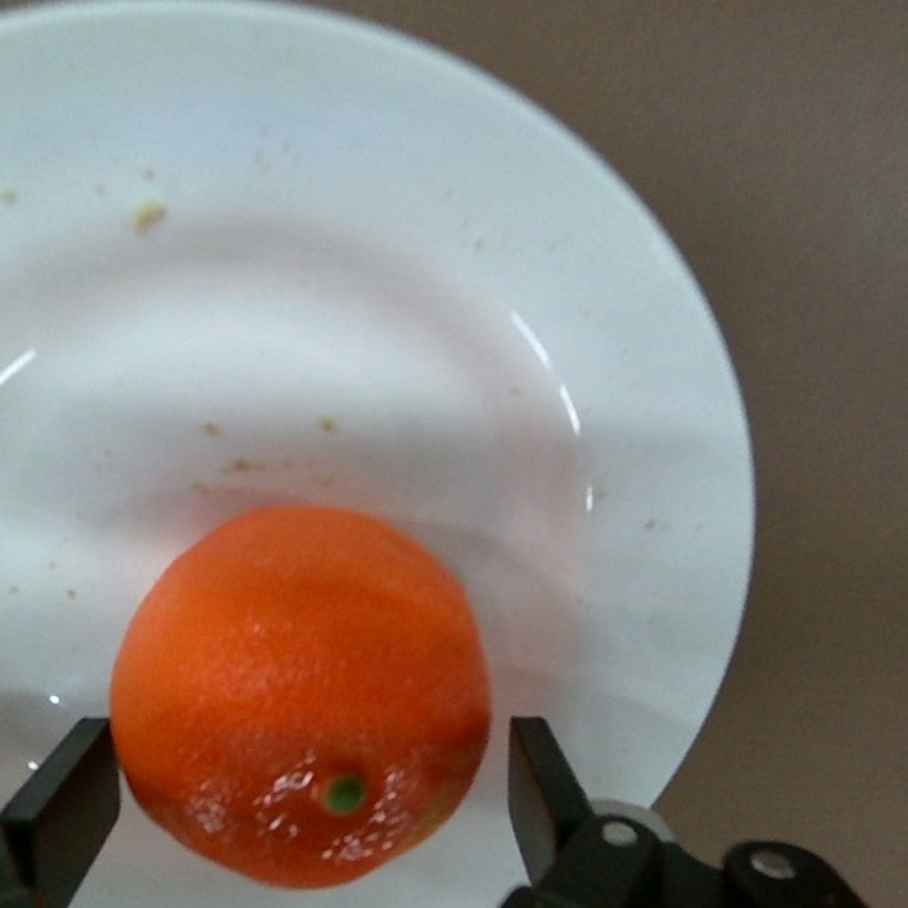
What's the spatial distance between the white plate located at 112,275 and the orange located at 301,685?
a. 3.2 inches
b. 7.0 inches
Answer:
a.
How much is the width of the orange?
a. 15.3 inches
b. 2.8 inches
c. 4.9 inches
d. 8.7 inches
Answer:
b.
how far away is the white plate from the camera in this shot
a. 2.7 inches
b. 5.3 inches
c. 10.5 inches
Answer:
b.
